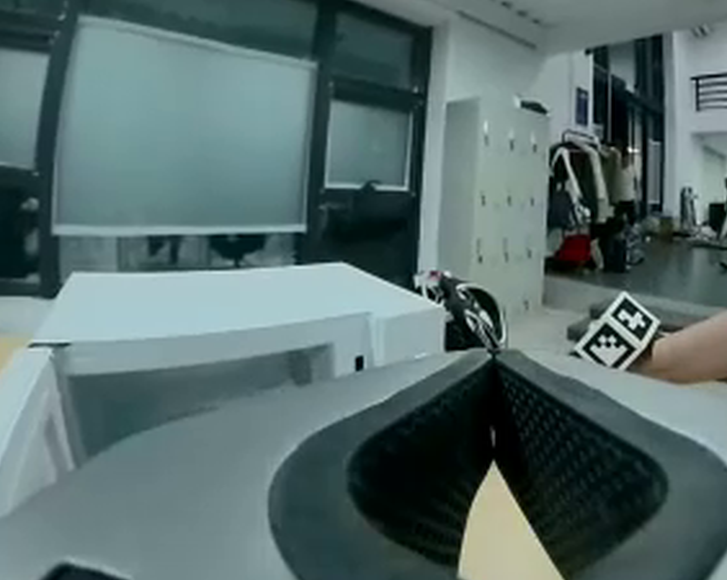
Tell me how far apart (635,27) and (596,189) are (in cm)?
178.5

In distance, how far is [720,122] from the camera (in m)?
4.20

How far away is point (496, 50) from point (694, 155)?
4.85 metres

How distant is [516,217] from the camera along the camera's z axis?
9.862 feet

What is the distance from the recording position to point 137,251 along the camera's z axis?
2603 millimetres

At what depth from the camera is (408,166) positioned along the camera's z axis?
10.792 ft

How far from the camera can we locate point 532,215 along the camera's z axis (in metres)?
3.11

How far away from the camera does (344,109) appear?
2.90 metres

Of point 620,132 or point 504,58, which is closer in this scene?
point 504,58

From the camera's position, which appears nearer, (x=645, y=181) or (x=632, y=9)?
(x=632, y=9)

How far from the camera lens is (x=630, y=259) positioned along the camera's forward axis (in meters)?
3.80

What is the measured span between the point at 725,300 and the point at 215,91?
4.40 m

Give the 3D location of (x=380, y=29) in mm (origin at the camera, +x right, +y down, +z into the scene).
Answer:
(22, -2170, 2848)

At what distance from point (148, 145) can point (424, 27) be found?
245.2 cm

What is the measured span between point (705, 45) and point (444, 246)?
6510 mm

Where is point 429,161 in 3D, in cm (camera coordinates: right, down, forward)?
(52.2, -106.9, 313.1)

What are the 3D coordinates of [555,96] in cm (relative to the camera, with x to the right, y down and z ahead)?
(205.7, -208.0, 351.8)

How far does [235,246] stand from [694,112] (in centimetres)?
710.5

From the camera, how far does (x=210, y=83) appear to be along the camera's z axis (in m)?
2.45

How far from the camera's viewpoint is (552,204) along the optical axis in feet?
11.95
